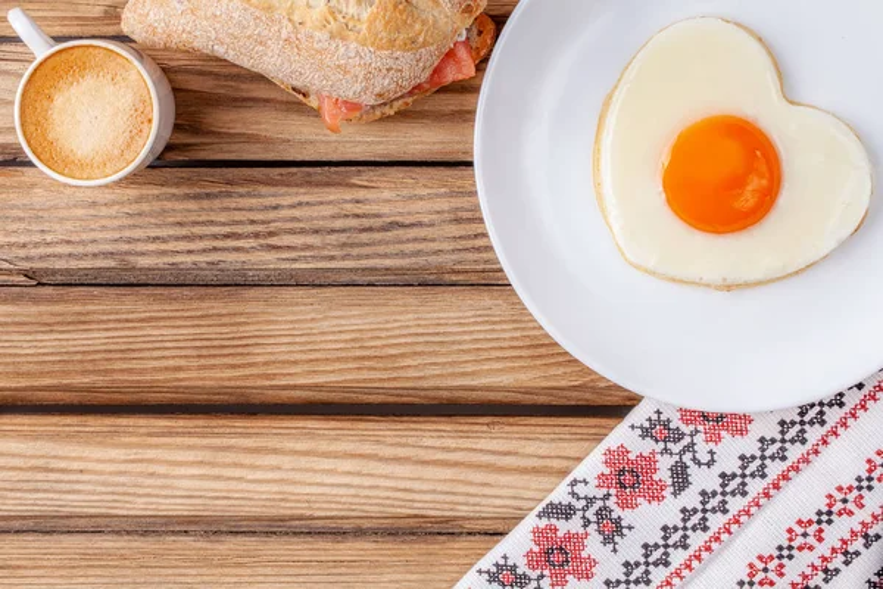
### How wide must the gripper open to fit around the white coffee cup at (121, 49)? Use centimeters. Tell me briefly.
5.9 cm, roughly.

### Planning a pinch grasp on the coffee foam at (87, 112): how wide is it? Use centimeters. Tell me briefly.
5.2 cm, roughly.

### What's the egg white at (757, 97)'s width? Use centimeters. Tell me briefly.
It measures about 10.6 cm.

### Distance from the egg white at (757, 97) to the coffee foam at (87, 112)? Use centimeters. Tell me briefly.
roughly 26.0 cm

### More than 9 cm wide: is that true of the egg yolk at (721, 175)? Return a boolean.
False

